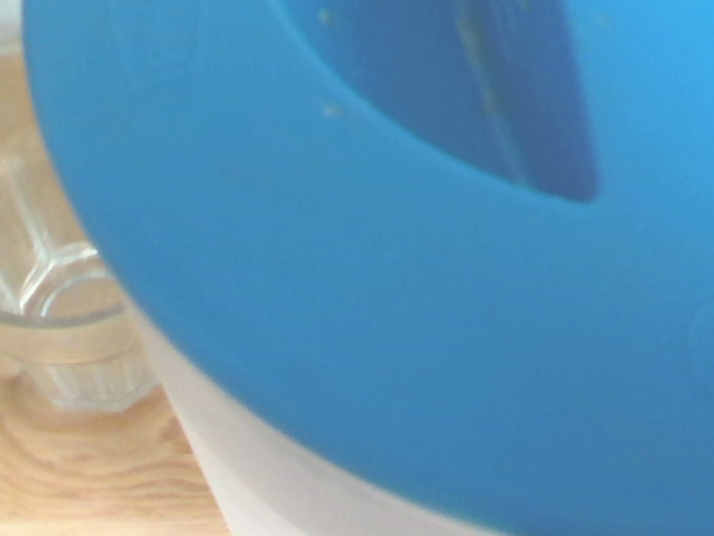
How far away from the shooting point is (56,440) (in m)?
0.353

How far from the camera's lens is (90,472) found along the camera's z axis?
351 mm

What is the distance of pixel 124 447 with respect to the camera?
0.355 metres

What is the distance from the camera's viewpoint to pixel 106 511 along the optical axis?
348 millimetres

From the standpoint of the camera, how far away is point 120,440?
356mm

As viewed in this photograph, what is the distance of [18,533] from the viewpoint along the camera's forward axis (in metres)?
0.342

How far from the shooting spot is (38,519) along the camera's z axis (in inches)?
13.56
